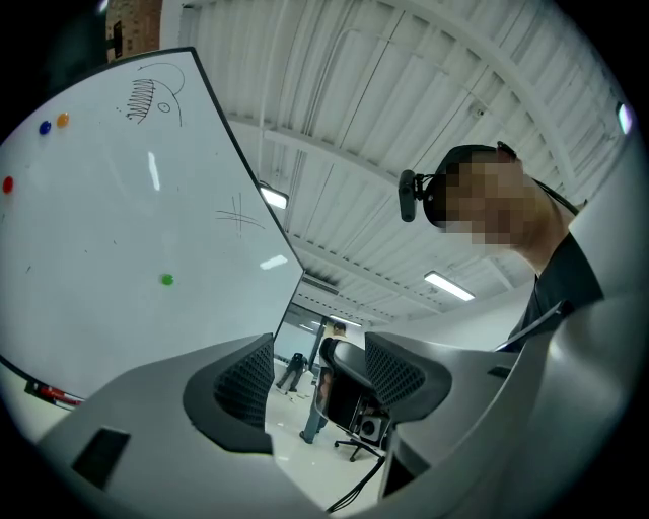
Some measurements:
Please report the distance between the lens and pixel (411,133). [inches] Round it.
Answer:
40 in
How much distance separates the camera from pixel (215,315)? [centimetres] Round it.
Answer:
44 cm
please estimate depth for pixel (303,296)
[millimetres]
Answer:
4748 mm
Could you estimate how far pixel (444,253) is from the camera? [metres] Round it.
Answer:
1.96 m
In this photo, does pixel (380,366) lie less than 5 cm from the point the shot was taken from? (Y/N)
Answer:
N
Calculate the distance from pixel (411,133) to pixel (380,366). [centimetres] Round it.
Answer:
169 cm
